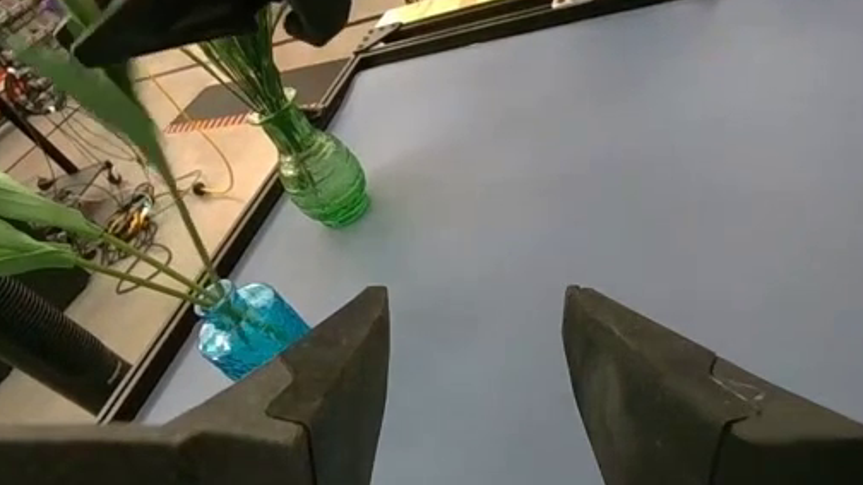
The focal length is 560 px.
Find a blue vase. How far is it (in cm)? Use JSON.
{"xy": [247, 324], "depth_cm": 36.5}
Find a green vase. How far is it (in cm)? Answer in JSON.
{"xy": [324, 180], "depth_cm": 51.1}
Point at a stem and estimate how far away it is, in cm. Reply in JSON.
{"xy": [132, 115], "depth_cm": 26.7}
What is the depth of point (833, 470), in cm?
4.4
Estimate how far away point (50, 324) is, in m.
1.219
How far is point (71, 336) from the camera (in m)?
1.261
